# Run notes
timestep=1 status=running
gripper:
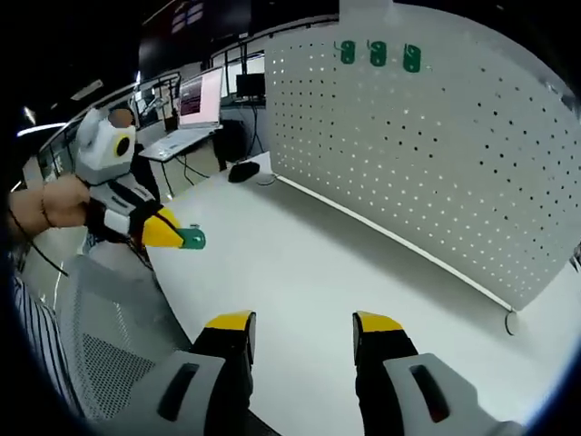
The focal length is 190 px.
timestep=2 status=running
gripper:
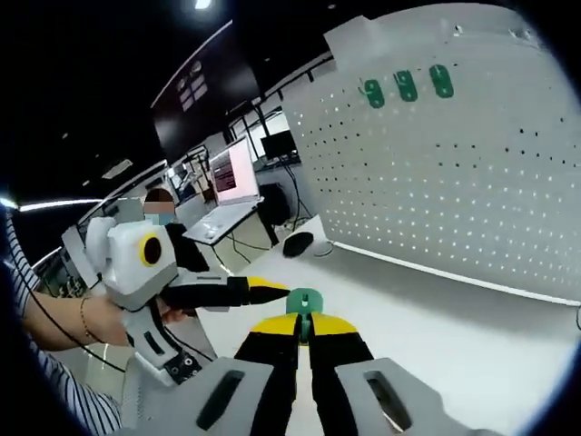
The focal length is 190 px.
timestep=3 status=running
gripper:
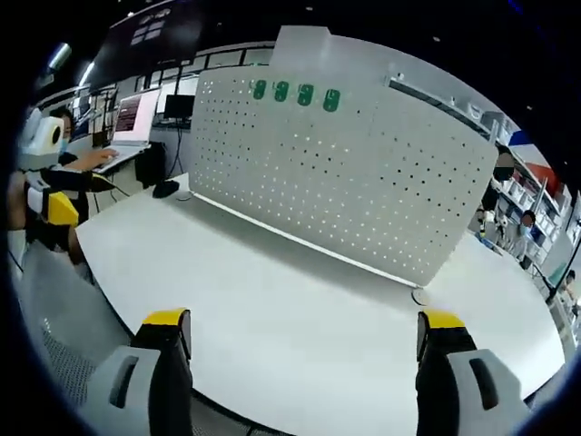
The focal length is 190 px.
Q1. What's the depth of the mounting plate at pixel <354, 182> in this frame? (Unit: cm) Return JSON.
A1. {"answer_cm": 34.6}

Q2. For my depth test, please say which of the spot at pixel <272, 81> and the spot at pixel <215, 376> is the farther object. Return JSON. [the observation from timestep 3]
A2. {"answer": "spot at pixel <272, 81>"}

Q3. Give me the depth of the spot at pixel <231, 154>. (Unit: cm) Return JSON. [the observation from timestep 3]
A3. {"answer_cm": 41.8}

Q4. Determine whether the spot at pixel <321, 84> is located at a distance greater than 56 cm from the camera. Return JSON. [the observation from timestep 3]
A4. {"answer": false}

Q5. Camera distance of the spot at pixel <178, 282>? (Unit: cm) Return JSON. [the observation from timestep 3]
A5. {"answer_cm": 26.7}

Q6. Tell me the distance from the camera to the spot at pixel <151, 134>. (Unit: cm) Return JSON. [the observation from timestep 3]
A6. {"answer_cm": 186.9}

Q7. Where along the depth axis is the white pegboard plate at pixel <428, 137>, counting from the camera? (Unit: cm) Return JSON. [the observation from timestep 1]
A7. {"answer_cm": 21.0}

